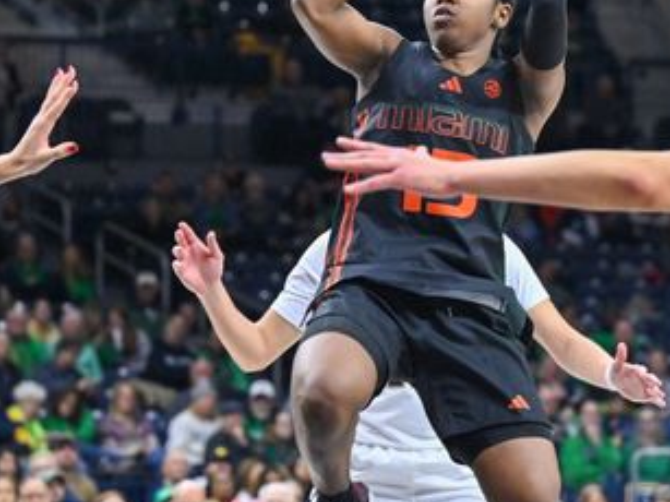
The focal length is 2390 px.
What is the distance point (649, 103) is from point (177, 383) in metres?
10.8

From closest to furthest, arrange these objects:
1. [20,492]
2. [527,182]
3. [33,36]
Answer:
[527,182] → [20,492] → [33,36]

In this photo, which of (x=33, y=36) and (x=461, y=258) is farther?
(x=33, y=36)

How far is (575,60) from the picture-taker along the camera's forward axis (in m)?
28.2

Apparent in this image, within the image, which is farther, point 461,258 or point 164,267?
point 164,267

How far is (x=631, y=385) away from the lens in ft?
23.6

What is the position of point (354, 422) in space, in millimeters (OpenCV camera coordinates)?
(53, 465, 6475)

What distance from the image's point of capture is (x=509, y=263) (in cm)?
769

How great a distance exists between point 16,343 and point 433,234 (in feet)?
40.4

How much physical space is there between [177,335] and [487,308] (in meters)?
13.4

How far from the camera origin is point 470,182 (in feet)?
14.4

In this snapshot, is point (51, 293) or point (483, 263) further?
point (51, 293)

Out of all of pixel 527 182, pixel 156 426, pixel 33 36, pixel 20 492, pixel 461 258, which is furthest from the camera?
pixel 33 36

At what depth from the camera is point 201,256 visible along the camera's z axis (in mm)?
7312

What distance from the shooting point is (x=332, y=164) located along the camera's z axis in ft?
15.0

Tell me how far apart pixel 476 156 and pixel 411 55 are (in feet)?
1.31

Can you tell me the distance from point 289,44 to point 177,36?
4.42 ft

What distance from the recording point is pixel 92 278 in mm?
21960

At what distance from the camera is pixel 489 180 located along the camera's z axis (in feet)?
14.4

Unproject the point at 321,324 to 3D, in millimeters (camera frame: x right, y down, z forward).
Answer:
(-36, 202, 6592)

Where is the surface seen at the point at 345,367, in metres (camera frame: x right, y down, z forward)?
(0.03, 0.32, 6.45)

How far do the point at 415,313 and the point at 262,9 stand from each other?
21222mm

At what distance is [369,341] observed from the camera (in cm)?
654
